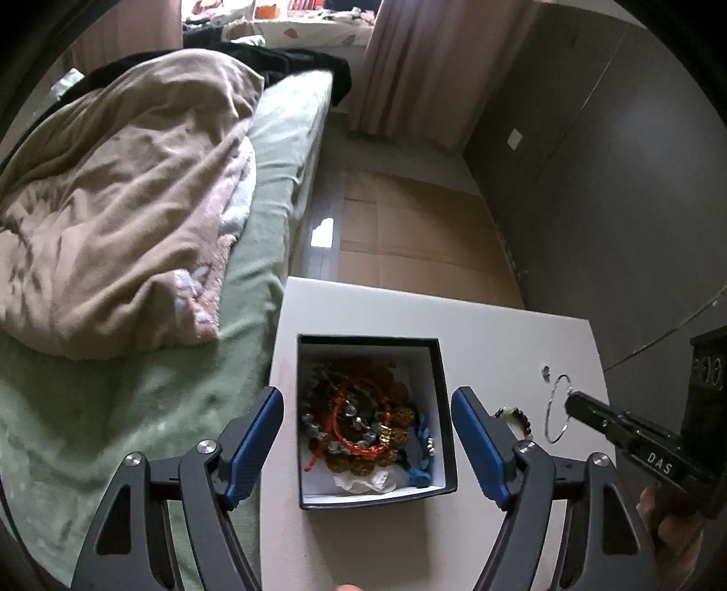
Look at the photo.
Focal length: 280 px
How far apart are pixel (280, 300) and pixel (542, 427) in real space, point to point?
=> About 0.327 metres.
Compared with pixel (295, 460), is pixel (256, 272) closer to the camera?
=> Nope.
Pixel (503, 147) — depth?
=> About 1.032 metres.
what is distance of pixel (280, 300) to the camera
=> About 0.296 metres.
